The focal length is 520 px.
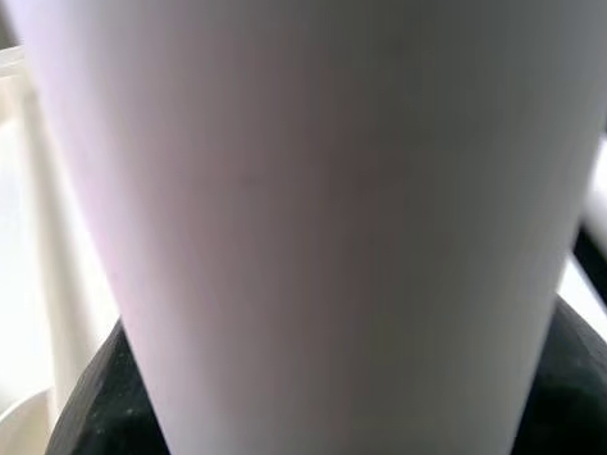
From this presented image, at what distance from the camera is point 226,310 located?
0.052m

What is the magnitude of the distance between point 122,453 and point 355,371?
2.8 centimetres

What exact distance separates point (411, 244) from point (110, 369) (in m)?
0.041

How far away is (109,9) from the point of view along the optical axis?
0.136ft

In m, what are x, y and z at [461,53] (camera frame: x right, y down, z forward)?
(0.012, -0.014, 0.041)

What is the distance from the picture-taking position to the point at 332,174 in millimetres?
44

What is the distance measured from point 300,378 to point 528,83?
1.41 inches

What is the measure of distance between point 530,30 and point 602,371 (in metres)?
0.043

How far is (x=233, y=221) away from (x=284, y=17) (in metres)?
0.018

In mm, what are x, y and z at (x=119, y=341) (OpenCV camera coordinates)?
(-25, 15, 69)

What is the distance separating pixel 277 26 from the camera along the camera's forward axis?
0.129ft

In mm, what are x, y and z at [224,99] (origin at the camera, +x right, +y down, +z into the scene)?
(-7, -11, 42)

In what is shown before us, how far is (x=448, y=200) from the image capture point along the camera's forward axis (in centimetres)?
4.7

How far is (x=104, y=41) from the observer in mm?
43

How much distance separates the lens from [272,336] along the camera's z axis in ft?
0.173

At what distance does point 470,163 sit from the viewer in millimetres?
46

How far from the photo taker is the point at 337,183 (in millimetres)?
45
